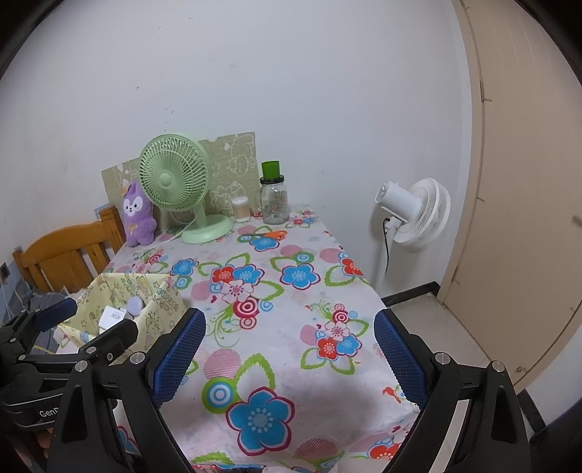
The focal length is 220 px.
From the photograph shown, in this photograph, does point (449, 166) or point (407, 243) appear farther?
point (449, 166)

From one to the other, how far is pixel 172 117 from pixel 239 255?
0.517 metres

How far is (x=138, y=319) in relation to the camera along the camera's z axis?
0.237 m

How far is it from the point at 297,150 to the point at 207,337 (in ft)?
2.086

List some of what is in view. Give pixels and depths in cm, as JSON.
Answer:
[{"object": "box", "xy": [160, 302], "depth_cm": 28.6}, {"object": "flowered tablecloth", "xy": [276, 328], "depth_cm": 34.2}]

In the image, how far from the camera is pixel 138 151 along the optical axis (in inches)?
23.18

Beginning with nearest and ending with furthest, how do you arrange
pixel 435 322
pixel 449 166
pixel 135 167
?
1. pixel 135 167
2. pixel 449 166
3. pixel 435 322

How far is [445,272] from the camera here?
1159mm

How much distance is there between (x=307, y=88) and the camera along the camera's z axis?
60.4 centimetres

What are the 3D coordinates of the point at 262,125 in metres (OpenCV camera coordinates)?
(-0.088, -0.404, 0.648)

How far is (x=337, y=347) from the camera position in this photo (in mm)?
298

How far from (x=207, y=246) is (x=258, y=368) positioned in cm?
40.7

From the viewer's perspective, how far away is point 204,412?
8.55 inches

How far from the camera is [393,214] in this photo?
730 mm

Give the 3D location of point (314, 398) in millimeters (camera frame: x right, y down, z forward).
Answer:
(32, 187, 234)

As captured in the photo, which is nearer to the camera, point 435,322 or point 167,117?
point 167,117

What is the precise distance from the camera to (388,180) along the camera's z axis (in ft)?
2.710

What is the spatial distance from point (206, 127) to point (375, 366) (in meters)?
0.763
